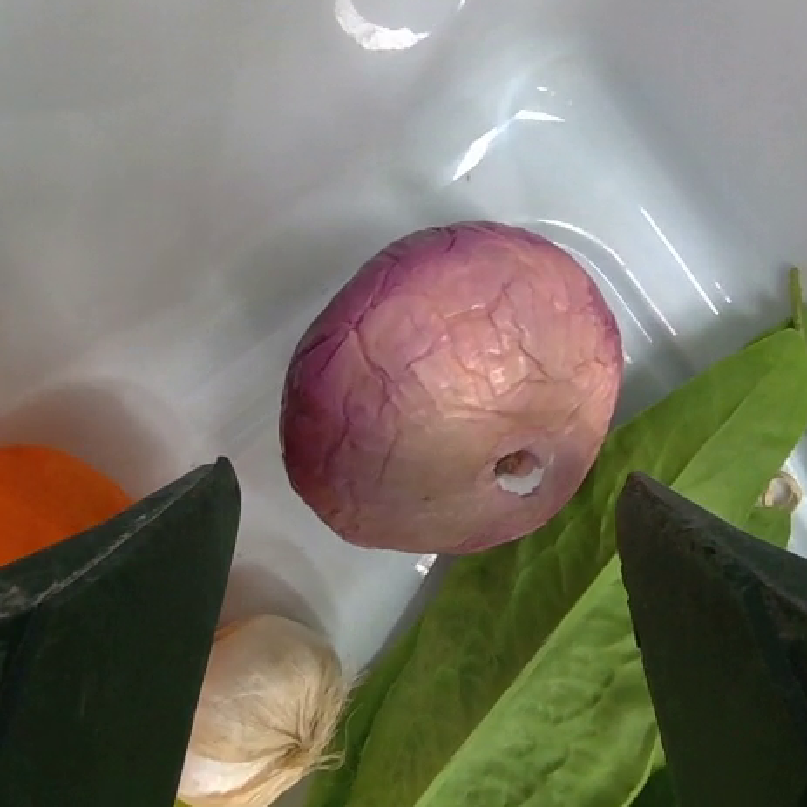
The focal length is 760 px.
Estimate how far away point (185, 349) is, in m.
0.19
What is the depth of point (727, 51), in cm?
16.8
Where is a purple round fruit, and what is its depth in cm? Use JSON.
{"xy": [457, 380], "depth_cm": 13.0}
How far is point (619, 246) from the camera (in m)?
0.19
